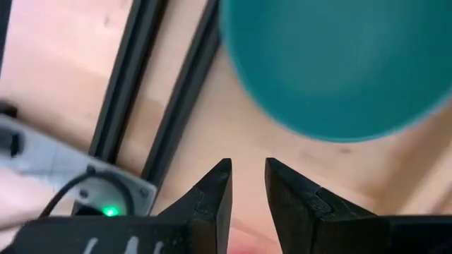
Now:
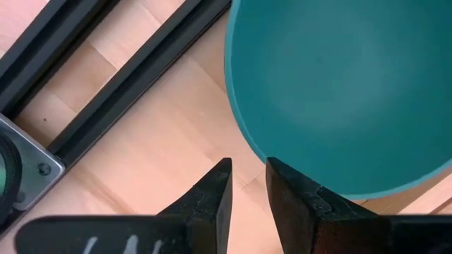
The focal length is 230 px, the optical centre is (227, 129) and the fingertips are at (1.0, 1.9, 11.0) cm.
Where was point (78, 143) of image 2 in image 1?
[159, 167]
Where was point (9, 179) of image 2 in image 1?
[127, 207]
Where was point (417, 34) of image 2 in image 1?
out of view
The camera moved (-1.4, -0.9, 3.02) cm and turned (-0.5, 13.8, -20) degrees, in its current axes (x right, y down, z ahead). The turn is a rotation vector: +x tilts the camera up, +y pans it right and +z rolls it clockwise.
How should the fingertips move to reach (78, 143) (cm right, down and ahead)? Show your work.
Same point in image 1: (159, 167)
Lens distortion: small
Without the rotation = (159, 167) rotated by (0.5, -13.8, 20) degrees = (84, 130)
Disparity in y = 130 - 143 = -13 px
Pixels from centre = 130 - 129 = 1 px
Depth = (focal length * move down - pixels from centre * move ahead) / disparity = (230 * (-0.9) - 1 * 3.02) / (-13) = (-207 - 3.02) / (-13) = -210.02 / (-13) = 16.2 cm
Right of the camera ~ -10.7 cm
Down from the camera ~ 1.0 cm
Offset = (right, down, depth) - fingertips = (-10.7, 1.0, 16.2) - (1.0, 1.9, 11.0) = (-11.7, -0.9, 5.2) cm
If I closed now, would that point be between the fingertips? no
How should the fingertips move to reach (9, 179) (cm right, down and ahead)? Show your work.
Same point in image 1: (127, 207)
Lens distortion: small
Without the rotation = (127, 207) rotated by (0.5, -13.8, 20) degrees = (28, 162)
Disparity in x = 28 - 9 = 19 px
Pixels from centre = 28 - 227 = -199 px
Depth = (focal length * move right - pixels from centre * move ahead) / disparity = (230 * (-1.4) - (-199) * 3.02) / 19 = (-322 - (-600.98)) / 19 = 278.98 / 19 = 14.7 cm
Right of the camera ~ -14.2 cm
Down from the camera ~ 3.3 cm
Offset = (right, down, depth) - fingertips = (-14.2, 3.3, 14.7) - (1.0, 1.9, 11.0) = (-15.2, 1.4, 3.7) cm
If I closed now, would that point be between the fingertips? no
